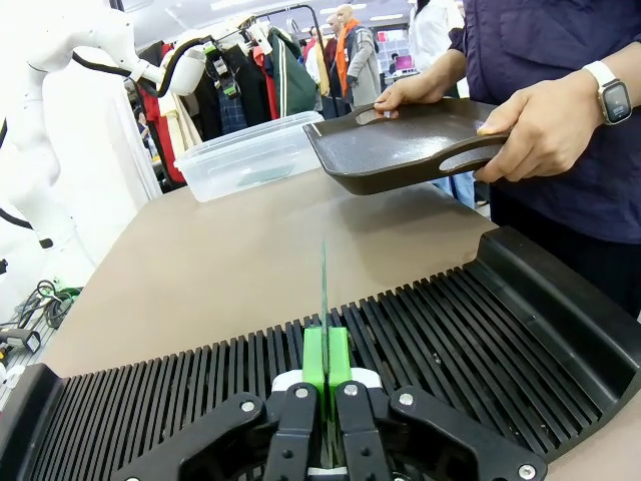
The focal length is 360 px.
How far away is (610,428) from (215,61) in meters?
0.83

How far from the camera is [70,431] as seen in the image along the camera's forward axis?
0.22m

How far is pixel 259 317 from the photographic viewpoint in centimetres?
33.0

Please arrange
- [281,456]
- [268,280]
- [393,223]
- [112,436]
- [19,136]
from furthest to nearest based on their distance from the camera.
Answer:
[19,136] → [393,223] → [268,280] → [112,436] → [281,456]

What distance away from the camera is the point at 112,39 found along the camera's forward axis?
2.168ft

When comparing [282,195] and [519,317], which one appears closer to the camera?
[519,317]

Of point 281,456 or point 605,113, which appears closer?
point 281,456

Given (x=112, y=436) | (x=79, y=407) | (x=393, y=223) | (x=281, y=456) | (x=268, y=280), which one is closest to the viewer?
(x=281, y=456)

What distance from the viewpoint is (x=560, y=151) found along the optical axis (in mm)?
256

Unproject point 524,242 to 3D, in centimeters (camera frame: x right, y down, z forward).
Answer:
(16.5, -0.6, 26.3)

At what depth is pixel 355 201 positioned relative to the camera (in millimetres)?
531

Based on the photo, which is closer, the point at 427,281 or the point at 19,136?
the point at 427,281

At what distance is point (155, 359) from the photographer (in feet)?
0.95

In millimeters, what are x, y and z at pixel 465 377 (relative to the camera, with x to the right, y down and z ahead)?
(90, 80, 205)

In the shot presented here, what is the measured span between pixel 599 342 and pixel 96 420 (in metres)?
0.36

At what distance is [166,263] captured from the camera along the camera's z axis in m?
0.51

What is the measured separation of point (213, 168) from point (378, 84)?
110.20 inches

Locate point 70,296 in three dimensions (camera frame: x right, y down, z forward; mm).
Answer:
(-630, 119, 753)

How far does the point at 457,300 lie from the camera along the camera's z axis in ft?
0.88

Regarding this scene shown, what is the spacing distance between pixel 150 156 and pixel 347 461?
253.8 cm

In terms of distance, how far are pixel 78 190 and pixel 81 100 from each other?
0.49 meters

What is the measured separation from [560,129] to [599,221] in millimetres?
145

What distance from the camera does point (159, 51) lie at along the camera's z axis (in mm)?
1675
